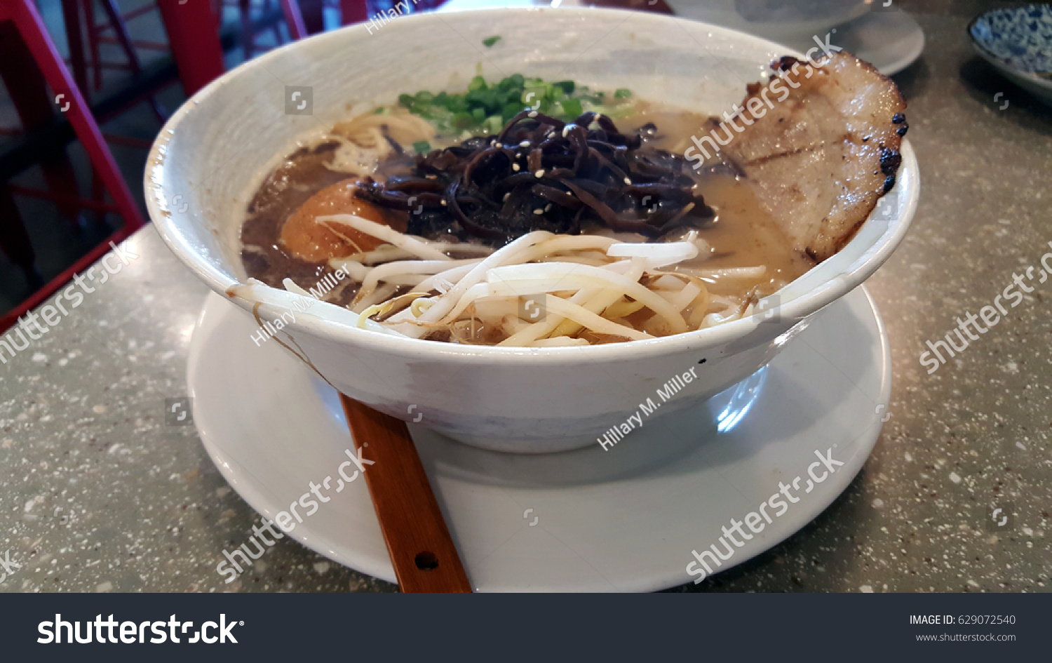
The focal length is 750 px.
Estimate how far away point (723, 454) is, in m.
0.205
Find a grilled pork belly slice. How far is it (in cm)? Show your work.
Location: (820, 147)
Opposite edges: (803, 250), (837, 52)
Size in pixels = √((837 − 803)² + (250 − 52)²) = 201 px
Physical size ≈ 6.3 cm
Distance from the camera = focal length × physical size ÷ size in pixels = 750 × 6.3 ÷ 201 = 23.5 cm
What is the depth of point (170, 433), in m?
0.236
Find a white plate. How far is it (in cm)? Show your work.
Location: (571, 487)
Opposite edges: (219, 466), (866, 456)
Size in pixels = √((866 − 219)² + (466 − 456)²) = 647 px
Physical size ≈ 17.4 cm
Distance from the camera = focal length × physical size ÷ size in pixels = 750 × 17.4 ÷ 647 = 20.2 cm
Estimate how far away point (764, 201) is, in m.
0.263
